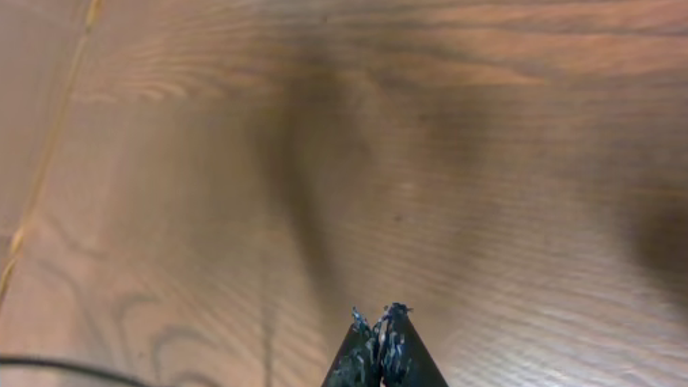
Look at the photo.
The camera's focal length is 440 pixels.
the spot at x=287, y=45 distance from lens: 0.327 m
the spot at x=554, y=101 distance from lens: 0.174 m
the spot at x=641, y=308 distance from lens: 0.137 m
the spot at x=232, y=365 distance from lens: 0.284 m
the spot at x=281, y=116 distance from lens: 0.310 m
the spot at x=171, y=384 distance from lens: 0.331 m
